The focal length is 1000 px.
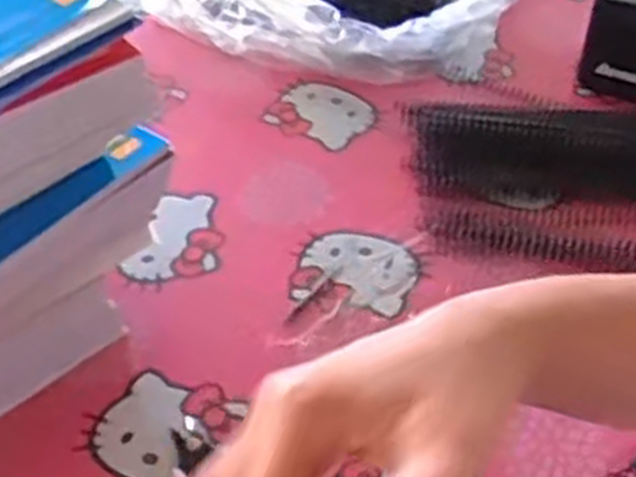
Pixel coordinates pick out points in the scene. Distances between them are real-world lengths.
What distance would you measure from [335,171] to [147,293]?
17.1 centimetres

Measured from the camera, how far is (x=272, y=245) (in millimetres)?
688

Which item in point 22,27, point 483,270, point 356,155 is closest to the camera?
point 22,27

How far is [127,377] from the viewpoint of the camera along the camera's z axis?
61.1 cm

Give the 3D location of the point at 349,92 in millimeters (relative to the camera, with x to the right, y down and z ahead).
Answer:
(26, -118, 798)

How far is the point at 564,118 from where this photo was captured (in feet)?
2.427

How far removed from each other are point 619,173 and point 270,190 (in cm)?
25.6

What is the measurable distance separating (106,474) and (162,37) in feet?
1.328

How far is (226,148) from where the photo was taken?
75.4 centimetres

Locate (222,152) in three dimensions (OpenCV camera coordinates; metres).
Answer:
(-0.071, -0.065, 0.750)

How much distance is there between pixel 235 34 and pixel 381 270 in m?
0.260

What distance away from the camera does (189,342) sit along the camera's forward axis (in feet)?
2.063

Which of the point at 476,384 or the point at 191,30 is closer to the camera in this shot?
the point at 476,384

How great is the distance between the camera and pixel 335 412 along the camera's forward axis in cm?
30.0

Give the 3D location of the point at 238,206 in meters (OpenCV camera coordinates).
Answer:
(-0.056, -0.023, 0.714)

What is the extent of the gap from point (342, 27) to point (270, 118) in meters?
0.092

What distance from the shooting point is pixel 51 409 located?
599 millimetres

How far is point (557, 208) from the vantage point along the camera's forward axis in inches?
27.94

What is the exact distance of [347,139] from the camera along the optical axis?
0.767 m

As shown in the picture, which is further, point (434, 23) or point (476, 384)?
point (434, 23)

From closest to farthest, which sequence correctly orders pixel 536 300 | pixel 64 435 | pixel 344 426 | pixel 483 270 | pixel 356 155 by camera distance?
pixel 344 426, pixel 536 300, pixel 64 435, pixel 483 270, pixel 356 155

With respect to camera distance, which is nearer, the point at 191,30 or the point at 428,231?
the point at 428,231

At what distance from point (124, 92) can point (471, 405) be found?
271mm
